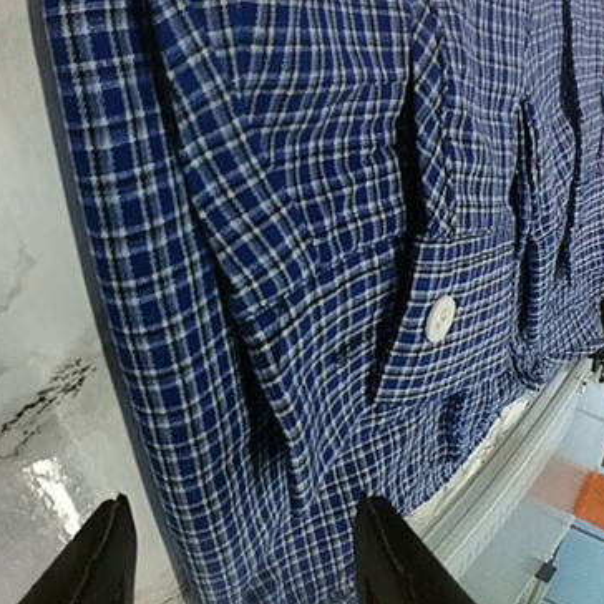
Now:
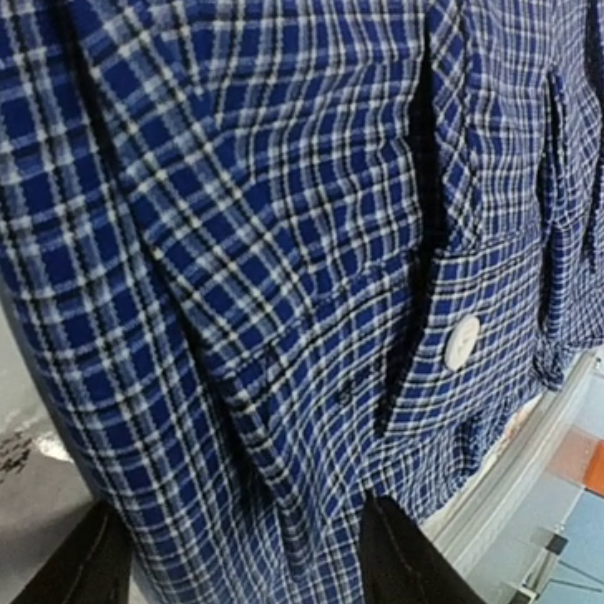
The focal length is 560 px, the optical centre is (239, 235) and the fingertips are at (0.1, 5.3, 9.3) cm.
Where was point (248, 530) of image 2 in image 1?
[255, 475]
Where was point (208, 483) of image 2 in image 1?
[225, 415]
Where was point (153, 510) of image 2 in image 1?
[180, 428]
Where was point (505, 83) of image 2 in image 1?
[479, 107]
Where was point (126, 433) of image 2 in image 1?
[167, 355]
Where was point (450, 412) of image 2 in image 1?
[432, 385]
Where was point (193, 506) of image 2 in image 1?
[212, 432]
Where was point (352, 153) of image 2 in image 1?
[350, 155]
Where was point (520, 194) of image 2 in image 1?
[490, 199]
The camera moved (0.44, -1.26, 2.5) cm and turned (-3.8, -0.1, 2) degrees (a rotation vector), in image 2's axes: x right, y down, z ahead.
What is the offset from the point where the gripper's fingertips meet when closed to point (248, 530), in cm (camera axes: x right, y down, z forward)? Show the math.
Match in image 1: (255, 475)
Lens distortion: too large to triangulate
Estimated depth ≈ 10.5 cm
Right of the camera ≈ 0.2 cm
Down from the camera ≈ 6.1 cm
From the fingertips = (right, down, depth) - fingertips = (0.2, 6.1, 10.5) - (0.1, 5.3, 9.3) = (0.1, 0.8, 1.2) cm
If I closed now, would that point be between the fingertips? maybe
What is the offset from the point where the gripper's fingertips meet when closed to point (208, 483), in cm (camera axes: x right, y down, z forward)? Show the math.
Match in image 1: (225, 415)
Lens distortion: too large to triangulate
Estimated depth ≈ 9.1 cm
Right of the camera ≈ -0.5 cm
Down from the camera ≈ 4.3 cm
From the fingertips = (right, down, depth) - fingertips = (-0.5, 4.3, 9.1) - (0.1, 5.3, 9.3) = (-0.6, -1.0, -0.2) cm
If I closed now, would that point be between the fingertips? maybe
